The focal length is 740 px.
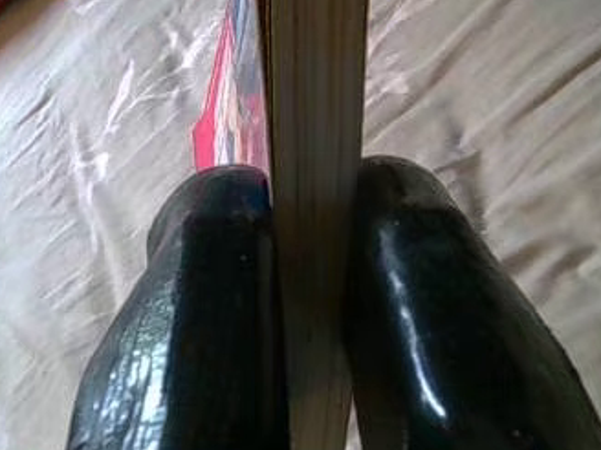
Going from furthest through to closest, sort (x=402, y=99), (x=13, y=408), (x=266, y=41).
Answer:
(x=13, y=408) → (x=402, y=99) → (x=266, y=41)

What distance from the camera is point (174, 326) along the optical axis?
6.4 centimetres

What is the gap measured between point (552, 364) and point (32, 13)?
970 mm

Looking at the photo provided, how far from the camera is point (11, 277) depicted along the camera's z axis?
71.6cm

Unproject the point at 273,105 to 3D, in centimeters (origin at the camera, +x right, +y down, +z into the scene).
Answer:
(-0.3, -1.2, 7.3)

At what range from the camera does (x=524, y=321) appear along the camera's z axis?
0.221 feet

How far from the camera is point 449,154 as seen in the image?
0.44 m

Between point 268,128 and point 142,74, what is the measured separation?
2.193 ft

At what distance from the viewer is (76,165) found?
72.4 centimetres

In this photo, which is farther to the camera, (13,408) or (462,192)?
(13,408)

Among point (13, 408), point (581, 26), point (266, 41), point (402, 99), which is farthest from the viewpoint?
point (13, 408)

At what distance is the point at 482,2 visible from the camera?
46.3 centimetres

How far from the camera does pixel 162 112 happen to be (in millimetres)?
666

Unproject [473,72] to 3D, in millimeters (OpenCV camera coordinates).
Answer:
(108, -97, 450)

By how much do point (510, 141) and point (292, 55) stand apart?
36.6 cm

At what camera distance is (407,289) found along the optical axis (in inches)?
2.69

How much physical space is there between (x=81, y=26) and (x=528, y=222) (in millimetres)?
616

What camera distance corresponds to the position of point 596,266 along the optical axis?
35.6 cm

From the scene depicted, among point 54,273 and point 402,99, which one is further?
point 54,273

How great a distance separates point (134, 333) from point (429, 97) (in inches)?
16.61

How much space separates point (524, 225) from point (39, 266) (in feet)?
1.58

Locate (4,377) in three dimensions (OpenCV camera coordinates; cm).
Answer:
(-26.3, 13.4, 65.3)

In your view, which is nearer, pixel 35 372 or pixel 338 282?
pixel 338 282
